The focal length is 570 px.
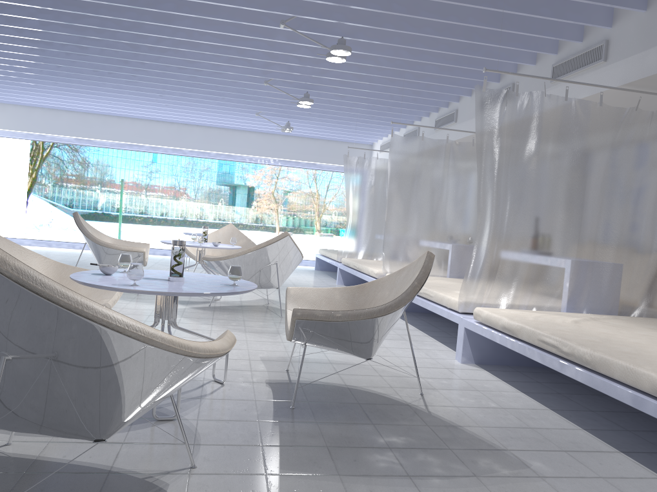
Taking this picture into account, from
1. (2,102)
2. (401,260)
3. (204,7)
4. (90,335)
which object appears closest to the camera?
(90,335)

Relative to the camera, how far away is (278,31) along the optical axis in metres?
5.13

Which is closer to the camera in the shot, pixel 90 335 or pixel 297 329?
pixel 90 335

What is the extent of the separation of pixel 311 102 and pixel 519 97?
3.27 meters

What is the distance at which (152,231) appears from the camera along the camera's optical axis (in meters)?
12.2

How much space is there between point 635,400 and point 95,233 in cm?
526

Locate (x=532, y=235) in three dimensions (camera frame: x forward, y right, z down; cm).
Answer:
(391, 140, -7)

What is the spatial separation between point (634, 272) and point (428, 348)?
5.12 ft

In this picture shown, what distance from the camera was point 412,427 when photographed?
8.18 feet

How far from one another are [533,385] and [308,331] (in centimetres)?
163

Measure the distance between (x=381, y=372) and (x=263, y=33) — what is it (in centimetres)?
328

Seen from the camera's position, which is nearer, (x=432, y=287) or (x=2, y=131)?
(x=432, y=287)

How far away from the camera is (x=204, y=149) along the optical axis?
415 inches

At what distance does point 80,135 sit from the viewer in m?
10.2

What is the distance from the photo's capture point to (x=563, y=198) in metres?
3.96

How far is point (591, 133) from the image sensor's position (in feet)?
12.9

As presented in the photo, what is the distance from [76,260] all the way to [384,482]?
7.61m

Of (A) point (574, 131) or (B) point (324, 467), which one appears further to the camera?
(A) point (574, 131)

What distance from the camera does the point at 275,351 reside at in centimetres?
372

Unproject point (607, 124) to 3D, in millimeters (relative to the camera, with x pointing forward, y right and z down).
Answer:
(4015, 1957, -851)

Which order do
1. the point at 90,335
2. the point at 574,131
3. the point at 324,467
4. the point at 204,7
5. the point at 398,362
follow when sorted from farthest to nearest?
1. the point at 204,7
2. the point at 574,131
3. the point at 398,362
4. the point at 324,467
5. the point at 90,335

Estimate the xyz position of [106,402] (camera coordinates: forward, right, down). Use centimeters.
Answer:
(148, -57, 41)

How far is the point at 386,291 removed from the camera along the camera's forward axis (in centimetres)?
314
